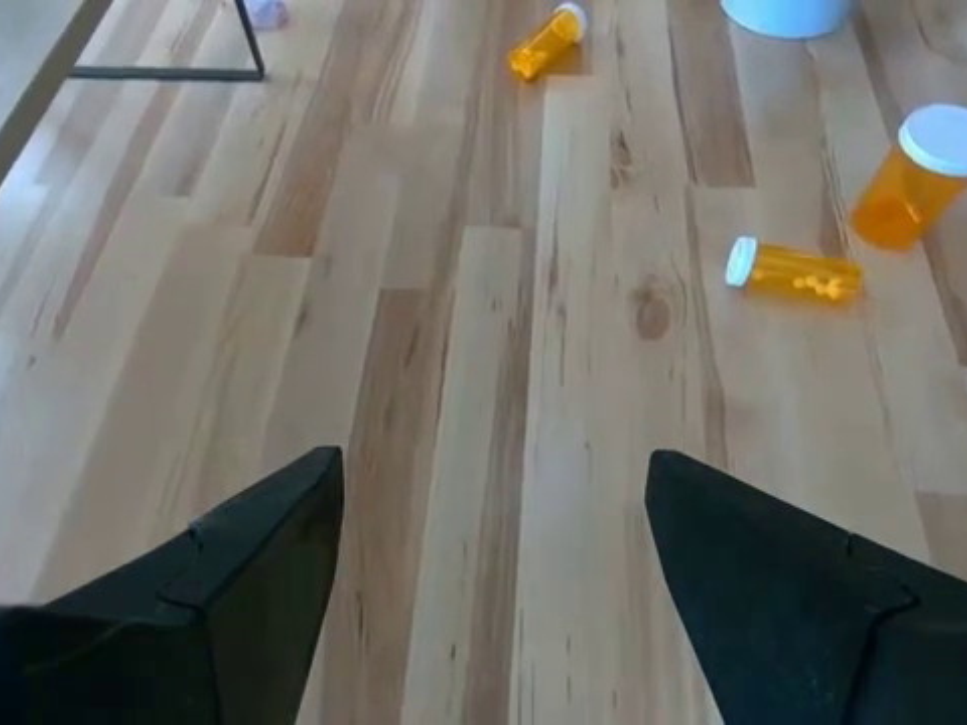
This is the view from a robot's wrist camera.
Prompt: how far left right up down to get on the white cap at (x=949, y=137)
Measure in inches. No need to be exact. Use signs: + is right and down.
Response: [10, -2]

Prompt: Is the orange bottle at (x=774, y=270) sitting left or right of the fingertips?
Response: right

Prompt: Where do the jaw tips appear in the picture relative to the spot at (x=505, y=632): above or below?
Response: Above.

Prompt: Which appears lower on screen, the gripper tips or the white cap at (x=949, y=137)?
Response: The gripper tips.

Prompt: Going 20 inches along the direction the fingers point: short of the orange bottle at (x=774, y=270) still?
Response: No.

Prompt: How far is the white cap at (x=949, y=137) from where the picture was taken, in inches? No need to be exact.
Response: 13

